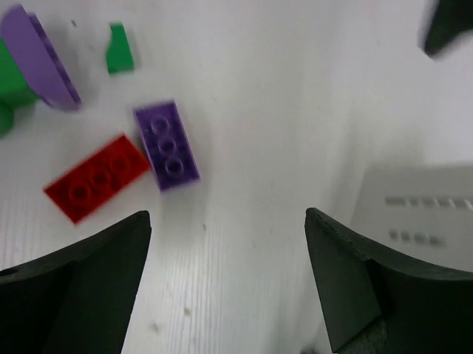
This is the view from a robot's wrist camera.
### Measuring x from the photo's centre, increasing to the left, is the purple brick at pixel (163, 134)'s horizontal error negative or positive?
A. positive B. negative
A

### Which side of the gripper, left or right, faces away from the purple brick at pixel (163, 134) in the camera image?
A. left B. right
B

